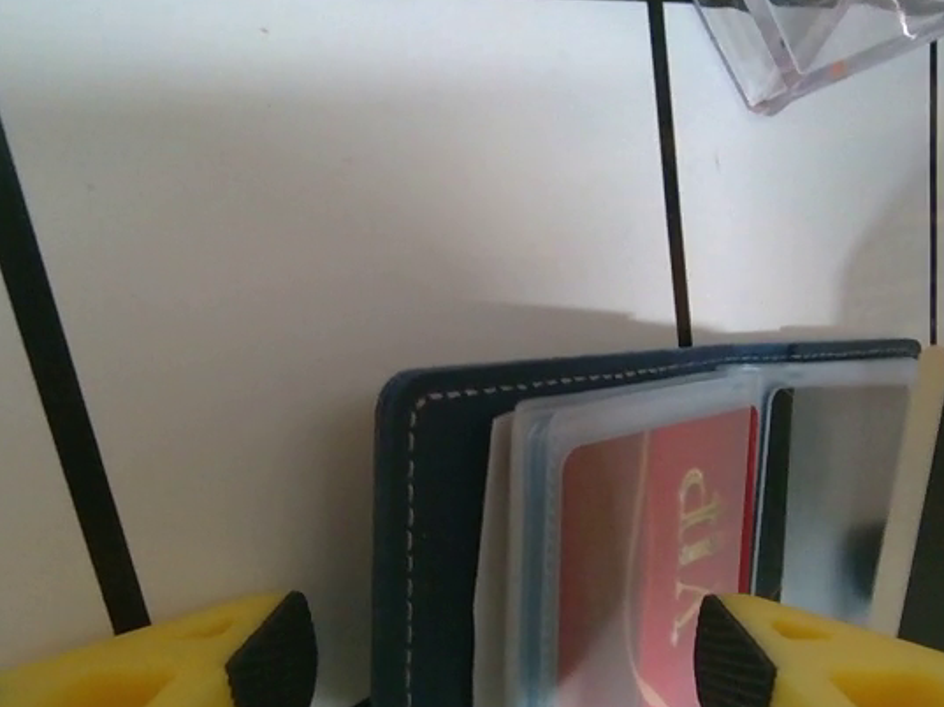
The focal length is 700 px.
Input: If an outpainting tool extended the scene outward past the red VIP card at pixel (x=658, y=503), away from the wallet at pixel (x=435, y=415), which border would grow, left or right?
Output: Right
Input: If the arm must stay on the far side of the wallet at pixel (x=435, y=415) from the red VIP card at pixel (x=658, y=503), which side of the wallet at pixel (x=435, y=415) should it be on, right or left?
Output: Left
